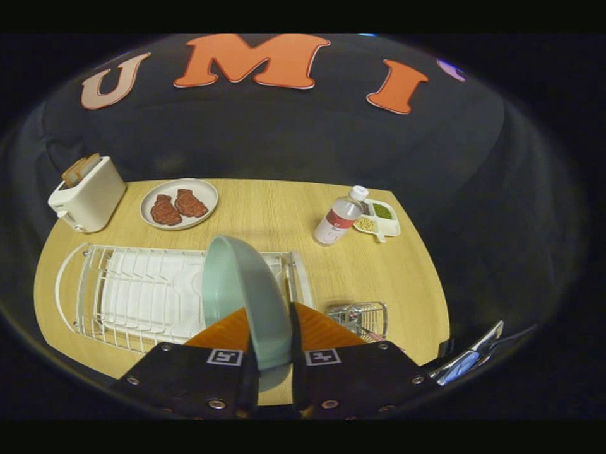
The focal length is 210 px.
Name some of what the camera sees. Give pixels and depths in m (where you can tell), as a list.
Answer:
- white wire dish rack (137, 293)
- light wooden table (277, 214): 0.495 m
- small wire basket (362, 316)
- pale green round ceramic plate (243, 296)

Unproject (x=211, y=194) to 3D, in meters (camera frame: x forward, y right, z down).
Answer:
(0.466, -0.221, -0.094)

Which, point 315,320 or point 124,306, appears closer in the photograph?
point 315,320

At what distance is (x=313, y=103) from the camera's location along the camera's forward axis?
430mm

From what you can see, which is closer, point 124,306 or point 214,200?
point 124,306

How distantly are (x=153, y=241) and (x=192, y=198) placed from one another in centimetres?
15.2

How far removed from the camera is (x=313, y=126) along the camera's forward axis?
0.491 meters

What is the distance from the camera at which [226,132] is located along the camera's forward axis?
0.458 metres

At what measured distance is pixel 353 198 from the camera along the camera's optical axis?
36.7 cm

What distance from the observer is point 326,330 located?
98 mm

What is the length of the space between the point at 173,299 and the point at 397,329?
1.561 ft

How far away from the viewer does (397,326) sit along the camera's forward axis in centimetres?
38.9

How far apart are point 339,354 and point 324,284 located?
14.09 inches

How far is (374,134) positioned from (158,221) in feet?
2.077

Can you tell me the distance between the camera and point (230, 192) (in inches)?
19.79

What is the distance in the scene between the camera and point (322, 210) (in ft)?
1.773

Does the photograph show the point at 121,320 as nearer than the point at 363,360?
No

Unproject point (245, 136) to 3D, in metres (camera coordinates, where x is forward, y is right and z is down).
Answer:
(0.482, -0.142, -0.277)
